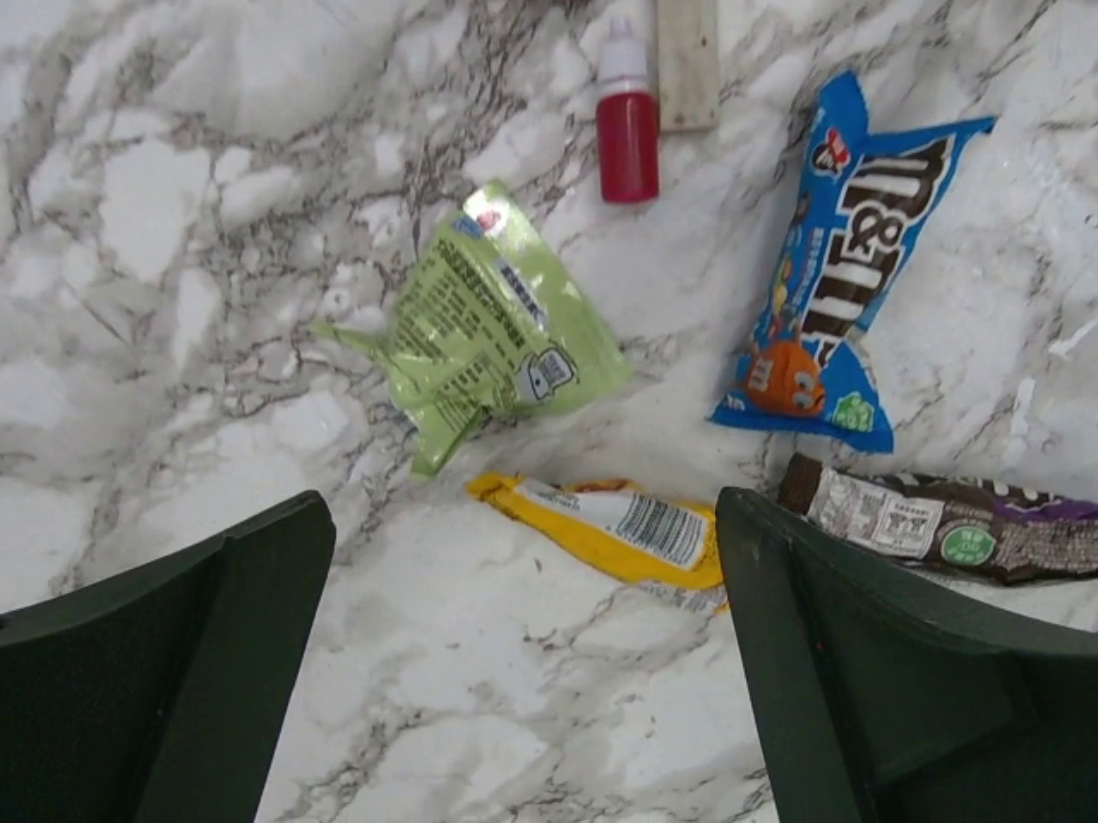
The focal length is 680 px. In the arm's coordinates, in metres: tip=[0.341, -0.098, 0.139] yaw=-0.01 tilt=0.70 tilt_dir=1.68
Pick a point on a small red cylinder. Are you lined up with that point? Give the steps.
Small red cylinder: pixel (627, 119)
Going straight down, the gripper lands at: (562, 414)
Offset right in the image ≈ 0.024 m
Offset up in the image ≈ 0.103 m
Image right, in the arm's axes = (cos(yaw), sin(yaw)) = (cos(-0.01), sin(-0.01)) = (1.000, -0.010)
Image up, in the arm's axes = (-sin(yaw), cos(yaw)) = (0.010, 1.000)
Move = offset right · image right + offset up · image up = 0.024 · (1.000, -0.010) + 0.103 · (0.010, 1.000) = (0.025, 0.103) m
Goal = tip + move = (0.341, -0.098) + (0.025, 0.103) = (0.366, 0.005) m
Distance to move = √(0.025² + 0.103²) = 0.106 m
Lined up (within 0.02 m)? 0.106 ≥ 0.02, so no
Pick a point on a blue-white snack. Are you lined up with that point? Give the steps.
Blue-white snack: pixel (870, 187)
Going straight down, the gripper lands at: (562, 414)
Offset right in the image ≈ 0.098 m
Offset up in the image ≈ 0.078 m
Image right, in the arm's axes = (cos(yaw), sin(yaw)) = (cos(-0.01), sin(-0.01)) = (1.000, -0.010)
Image up, in the arm's axes = (-sin(yaw), cos(yaw)) = (0.010, 1.000)
Move = offset right · image right + offset up · image up = 0.098 · (1.000, -0.010) + 0.078 · (0.010, 1.000) = (0.099, 0.077) m
Goal = tip + move = (0.341, -0.098) + (0.099, 0.077) = (0.440, -0.021) m
Distance to move = √(0.099² + 0.077²) = 0.125 m
Lined up (within 0.02 m)? 0.125 ≥ 0.02, so no
